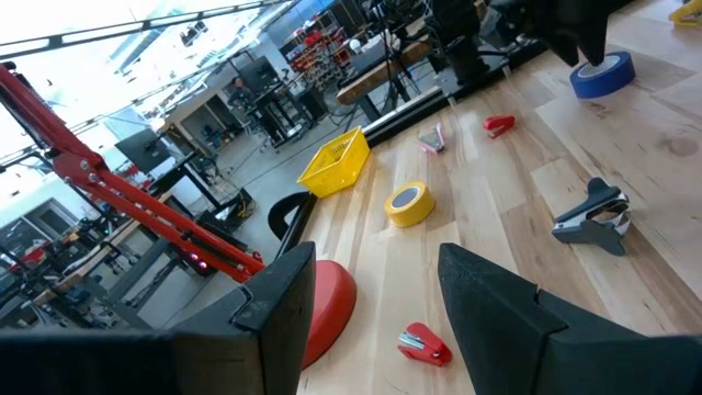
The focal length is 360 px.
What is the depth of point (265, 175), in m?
5.08
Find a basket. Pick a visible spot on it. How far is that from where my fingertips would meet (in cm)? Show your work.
Where the fingertips would meet: at (386, 263), depth ≈ 11.0 cm
Basket: at (330, 175), depth ≈ 67.0 cm
Forward = object depth − fingertip depth = 67.0 − 11.0 = 56.0 cm
Right of the fingertips ≈ -5.3 cm
Down from the fingertips ≈ -6.9 cm
Distance = √(forward² + right² + down²) = √(56.0² + (-5.3)² + (-6.9)²) = 56.7 cm
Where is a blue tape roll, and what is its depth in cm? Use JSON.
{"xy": [596, 82], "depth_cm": 41.0}
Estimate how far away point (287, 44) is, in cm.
471.7
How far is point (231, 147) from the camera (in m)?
4.98
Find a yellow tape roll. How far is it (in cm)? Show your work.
Position in the image: (410, 203)
Edge pixels: (389, 218), (429, 192)
Size in pixels = √((429 − 389)² + (218 − 192)²) = 48 px
Actual size ≈ 5.8 cm
Distance from the camera = focal length × actual size / size in pixels = 360 × 5.8 / 48 = 43.5 cm
